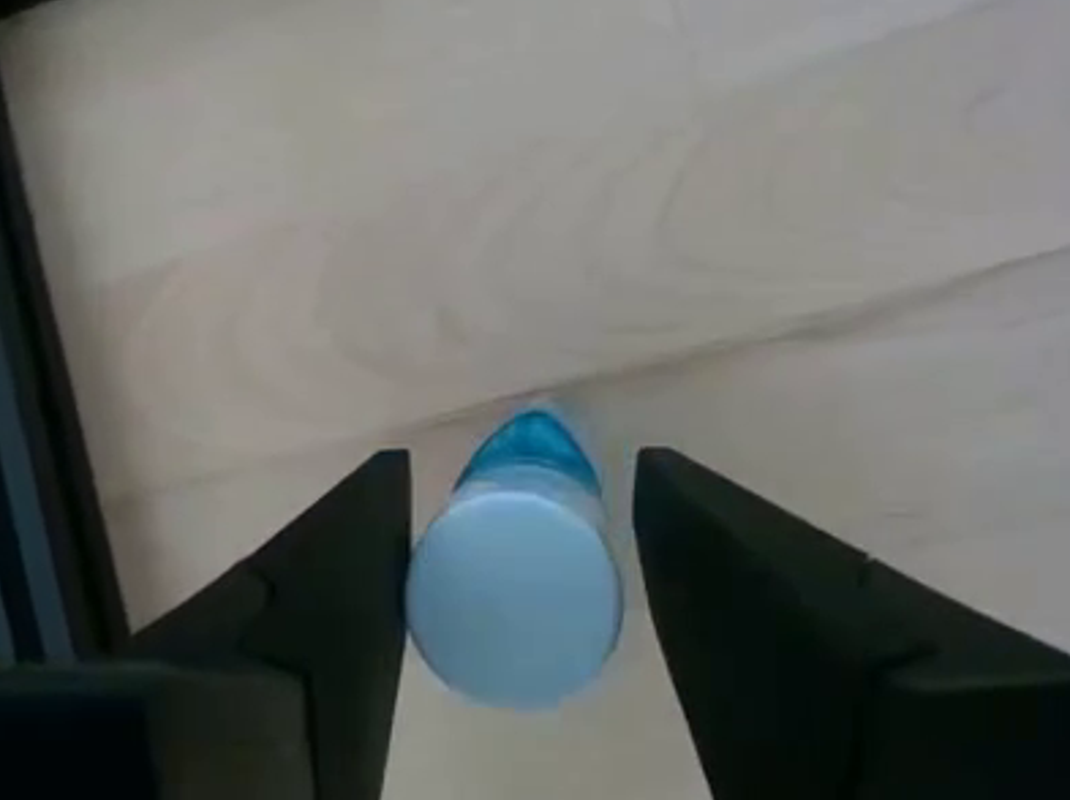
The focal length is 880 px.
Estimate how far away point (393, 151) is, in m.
0.187
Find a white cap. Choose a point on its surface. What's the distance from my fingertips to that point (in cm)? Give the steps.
Where the fingertips would meet: at (516, 480), depth ≈ 11.0 cm
White cap: at (510, 602), depth ≈ 8.9 cm
Forward = object depth - fingertip depth = 8.9 - 11.0 = -2.1 cm
Right of the fingertips ≈ -0.2 cm
Down from the fingertips ≈ 0.9 cm
Straight-line distance = √(forward² + right² + down²) = √((-2.1)² + (-0.2)² + 0.9²) = 2.3 cm
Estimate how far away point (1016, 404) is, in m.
0.165
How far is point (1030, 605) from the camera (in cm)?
16.3
